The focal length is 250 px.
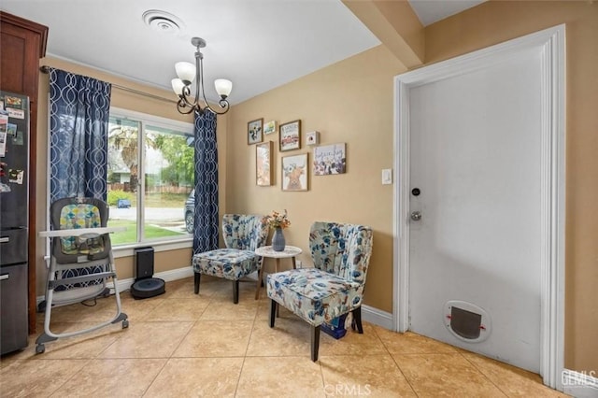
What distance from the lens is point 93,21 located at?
190 centimetres

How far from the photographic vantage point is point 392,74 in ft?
6.80

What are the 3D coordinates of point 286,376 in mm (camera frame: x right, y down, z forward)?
(-77, 1087, 1527)

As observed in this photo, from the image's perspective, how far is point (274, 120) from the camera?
3039 mm

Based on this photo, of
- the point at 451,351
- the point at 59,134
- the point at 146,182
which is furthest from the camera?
the point at 146,182

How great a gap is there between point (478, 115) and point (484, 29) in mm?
562

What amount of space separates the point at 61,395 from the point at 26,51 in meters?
2.35

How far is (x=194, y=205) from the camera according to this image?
338 centimetres

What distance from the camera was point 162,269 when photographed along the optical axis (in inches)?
124

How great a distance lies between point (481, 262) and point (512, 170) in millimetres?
661

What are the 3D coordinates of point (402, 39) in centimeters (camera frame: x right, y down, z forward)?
(68, -105, 165)

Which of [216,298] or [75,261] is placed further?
[216,298]

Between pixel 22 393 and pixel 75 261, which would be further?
pixel 75 261

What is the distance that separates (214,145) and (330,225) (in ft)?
7.03

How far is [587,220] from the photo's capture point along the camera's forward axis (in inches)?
53.8

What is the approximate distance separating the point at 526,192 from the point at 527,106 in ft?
1.80

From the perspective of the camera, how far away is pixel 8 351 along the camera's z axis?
1681 millimetres

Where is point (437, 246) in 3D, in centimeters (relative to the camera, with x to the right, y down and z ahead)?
(109, 37, 195)

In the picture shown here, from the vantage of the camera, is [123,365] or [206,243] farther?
[206,243]

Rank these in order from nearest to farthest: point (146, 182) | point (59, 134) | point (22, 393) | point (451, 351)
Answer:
point (22, 393)
point (451, 351)
point (59, 134)
point (146, 182)

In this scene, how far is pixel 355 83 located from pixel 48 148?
299 cm

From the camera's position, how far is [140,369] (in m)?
1.58

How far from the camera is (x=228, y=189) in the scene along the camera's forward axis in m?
3.73
